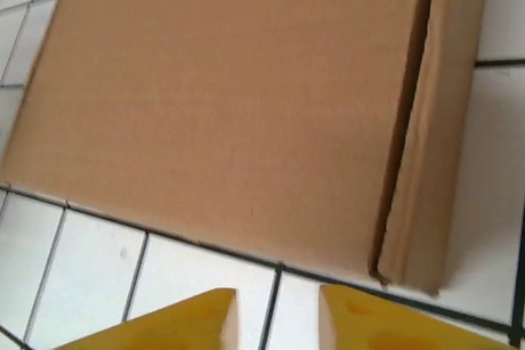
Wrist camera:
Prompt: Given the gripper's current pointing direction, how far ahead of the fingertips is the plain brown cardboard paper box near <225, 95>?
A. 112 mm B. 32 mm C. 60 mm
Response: A.

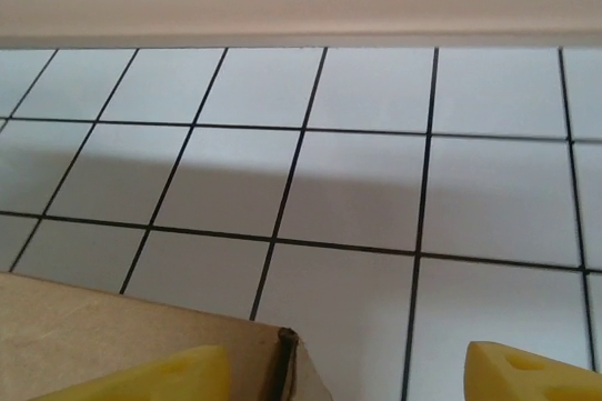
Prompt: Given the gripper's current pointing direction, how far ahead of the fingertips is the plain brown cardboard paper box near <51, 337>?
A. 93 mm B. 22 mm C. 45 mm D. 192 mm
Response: B.

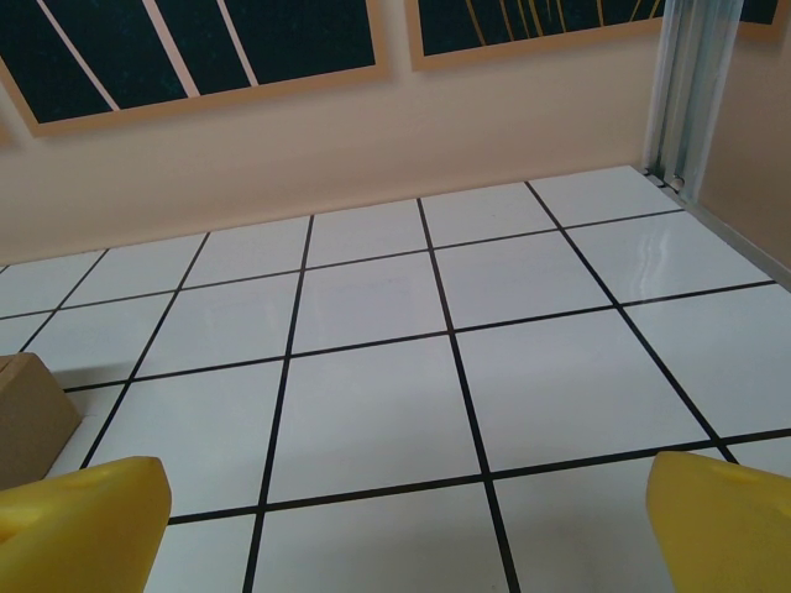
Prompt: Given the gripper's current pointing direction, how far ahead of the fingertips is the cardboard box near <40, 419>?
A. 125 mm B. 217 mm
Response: A.

